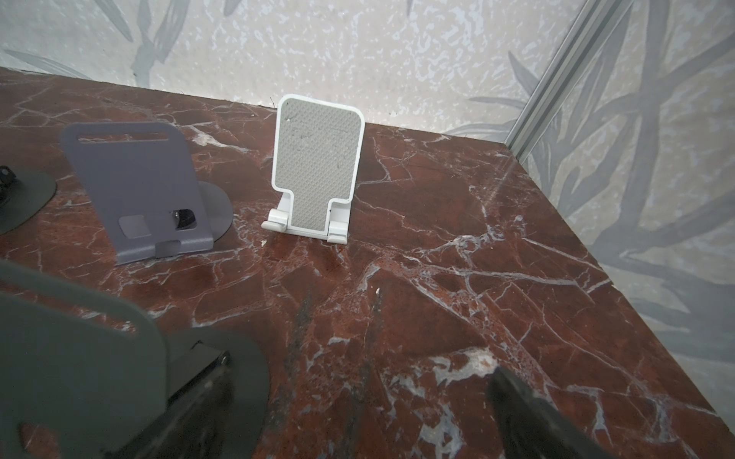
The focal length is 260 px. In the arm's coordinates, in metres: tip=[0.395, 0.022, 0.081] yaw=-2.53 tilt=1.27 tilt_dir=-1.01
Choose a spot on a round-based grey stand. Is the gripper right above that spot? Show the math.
Round-based grey stand: pixel (249, 367)
Where the gripper would land: (335, 427)
Gap right in the image ≈ -0.053 m
Gap up in the image ≈ 0.027 m
Image right, in the arm's axes = (cos(yaw), sin(yaw)) = (cos(-2.53), sin(-2.53)) = (-0.819, -0.574)
Image up, in the arm's axes = (-sin(yaw), cos(yaw)) = (0.574, -0.819)
Move = gap right × image right + gap up × image up = -0.053 × (-0.819, -0.574) + 0.027 × (0.574, -0.819) = (0.059, 0.008) m
New position = tip + move = (0.395, 0.022) + (0.059, 0.008) = (0.454, 0.030) m
Length of the move = √(0.059² + 0.008²) = 0.060 m
Lined up (within 0.02 m)? 0.060 ≥ 0.02, so no
